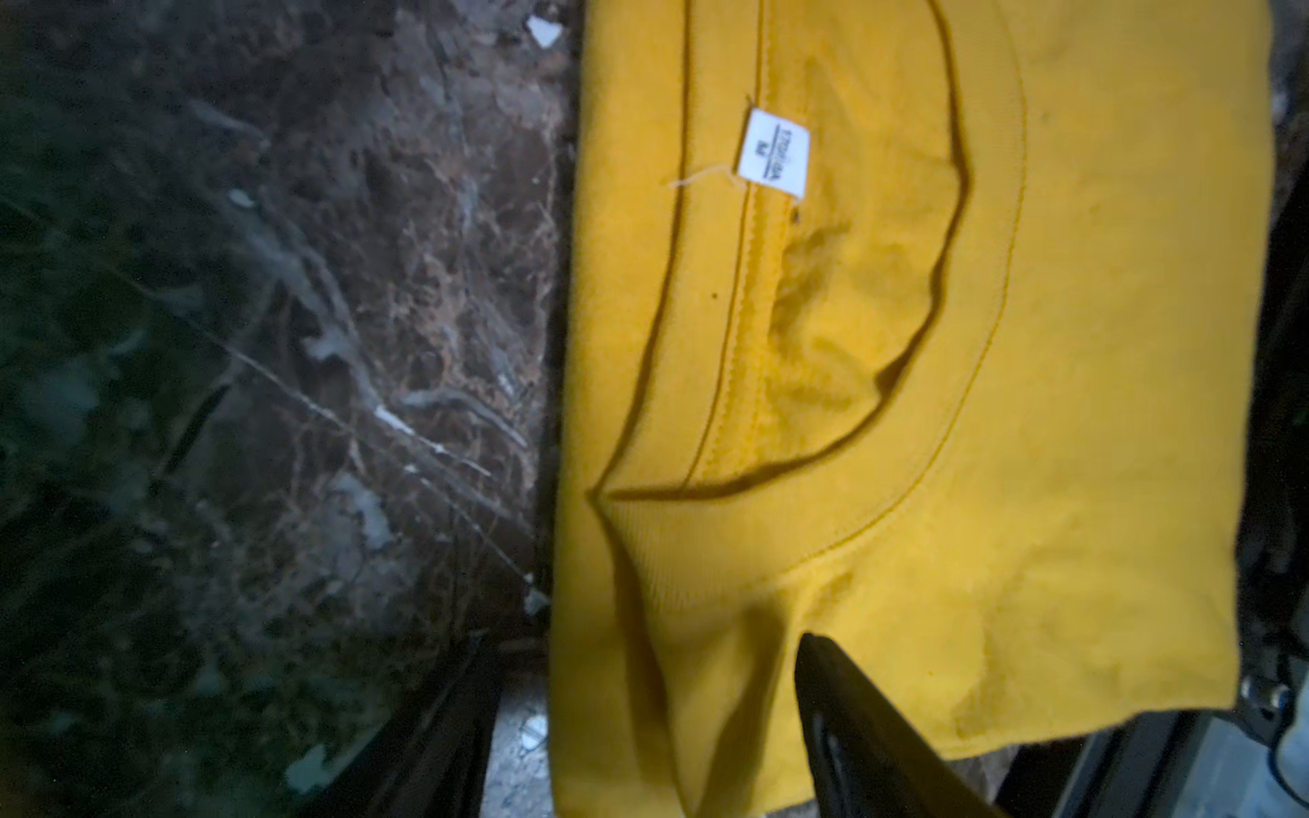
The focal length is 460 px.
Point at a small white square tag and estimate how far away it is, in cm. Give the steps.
Pixel: (774, 148)
Endpoints: (765, 185), (789, 121)
Size in the image = √((789 - 765)² + (185 - 121)²) = 68 px
Actual size ≈ 1.4 cm
Distance = focal length · actual size / size in the image = 460 · 1.4 / 68 = 9.5 cm
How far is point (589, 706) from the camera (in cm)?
9.8
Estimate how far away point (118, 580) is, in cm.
7.9
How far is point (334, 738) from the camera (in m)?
0.089
